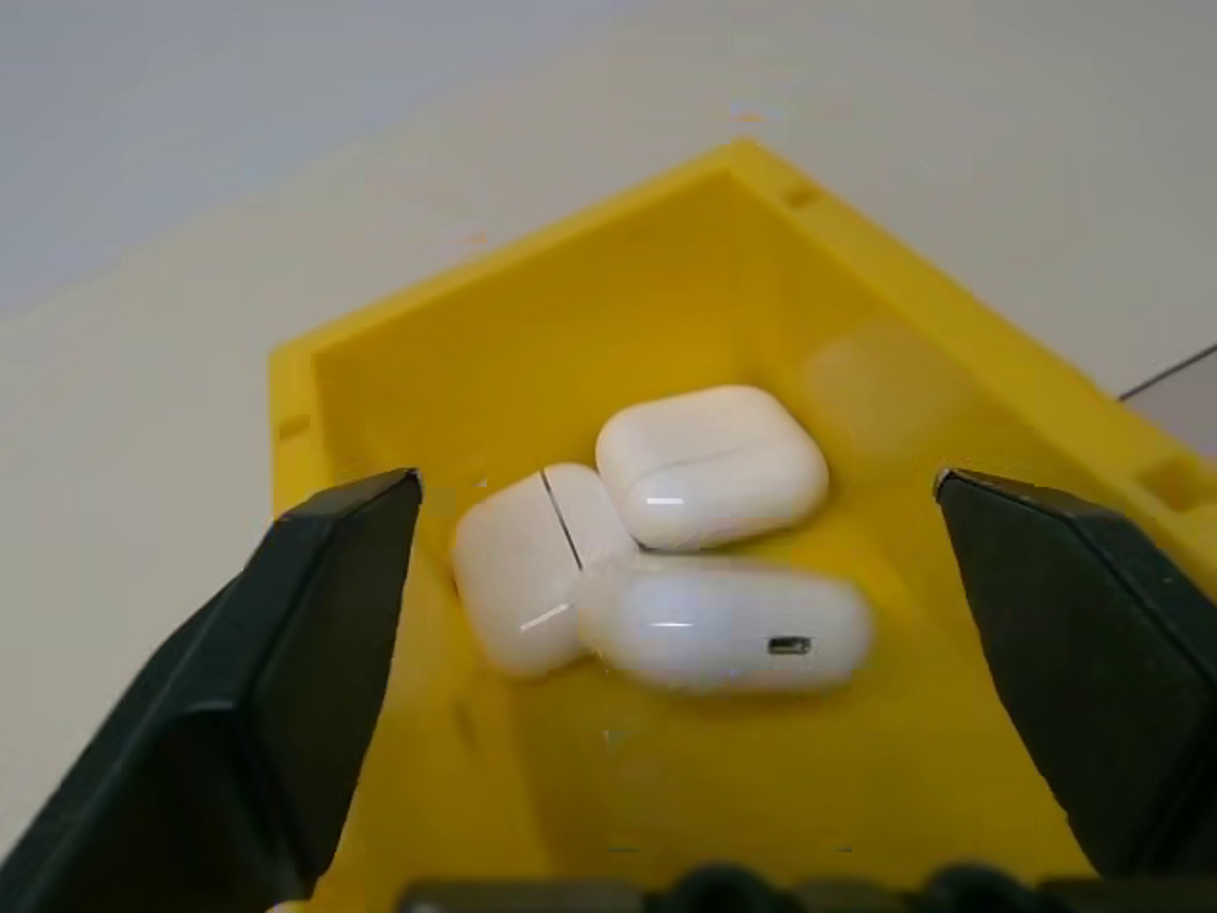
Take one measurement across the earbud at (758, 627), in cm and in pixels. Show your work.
Physical size ≈ 5.6 cm
Edges: (579, 617), (871, 634)
Size in pixels = √((871 - 579)² + (634 - 617)²) = 292 px
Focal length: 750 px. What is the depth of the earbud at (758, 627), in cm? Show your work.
Depth = focal length × physical size / size in pixels = 750 × 5.6 / 292 = 14.4 cm
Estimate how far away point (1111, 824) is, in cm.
6.9
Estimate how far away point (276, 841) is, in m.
0.064
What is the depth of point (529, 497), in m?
0.171
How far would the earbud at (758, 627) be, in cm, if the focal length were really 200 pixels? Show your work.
Depth = focal length × physical size / size in pixels = 200 × 5.6 / 292 = 3.8 cm
